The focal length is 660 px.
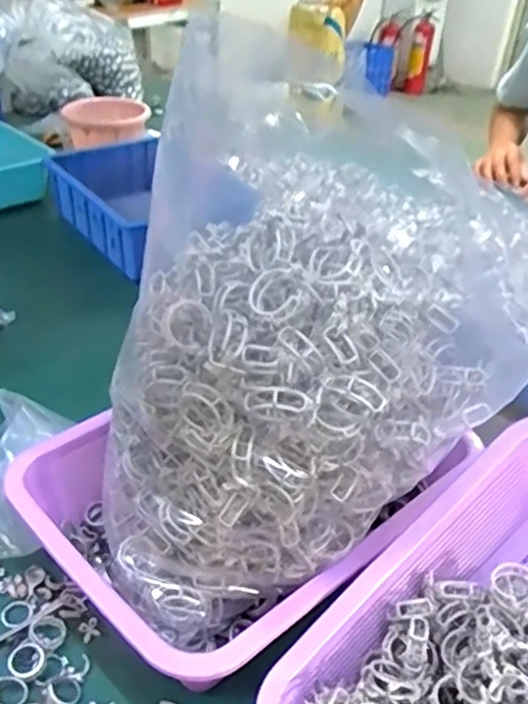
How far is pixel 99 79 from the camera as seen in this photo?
145.0 centimetres

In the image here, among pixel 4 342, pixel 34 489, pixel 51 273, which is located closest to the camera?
pixel 34 489

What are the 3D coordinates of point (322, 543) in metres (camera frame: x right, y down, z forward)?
(0.033, 0.107, 0.363)

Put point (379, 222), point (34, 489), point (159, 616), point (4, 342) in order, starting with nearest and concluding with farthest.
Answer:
point (159, 616), point (34, 489), point (4, 342), point (379, 222)

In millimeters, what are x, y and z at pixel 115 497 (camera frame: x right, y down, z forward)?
(-95, 93, 408)

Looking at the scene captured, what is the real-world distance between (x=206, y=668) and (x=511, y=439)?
0.225 m

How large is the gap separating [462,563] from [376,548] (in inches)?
2.36

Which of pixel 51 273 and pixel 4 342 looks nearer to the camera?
pixel 4 342

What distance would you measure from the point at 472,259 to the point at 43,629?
661mm

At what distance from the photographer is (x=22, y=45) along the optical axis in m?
1.372

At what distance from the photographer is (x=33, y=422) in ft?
1.618

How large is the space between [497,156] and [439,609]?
3.116ft

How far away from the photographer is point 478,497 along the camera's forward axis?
0.399 meters

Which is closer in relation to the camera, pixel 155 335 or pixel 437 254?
pixel 155 335

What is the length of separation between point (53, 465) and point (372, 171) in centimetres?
87.4

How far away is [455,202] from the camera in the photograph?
3.502 feet

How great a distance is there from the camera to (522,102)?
1228mm

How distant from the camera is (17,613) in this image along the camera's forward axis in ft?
1.413

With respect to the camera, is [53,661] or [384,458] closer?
[384,458]

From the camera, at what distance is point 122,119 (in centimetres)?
115.4

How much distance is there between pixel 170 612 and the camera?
378 mm

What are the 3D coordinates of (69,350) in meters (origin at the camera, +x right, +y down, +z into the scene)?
(-0.209, -0.001, 0.698)

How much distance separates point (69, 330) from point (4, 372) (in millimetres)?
89
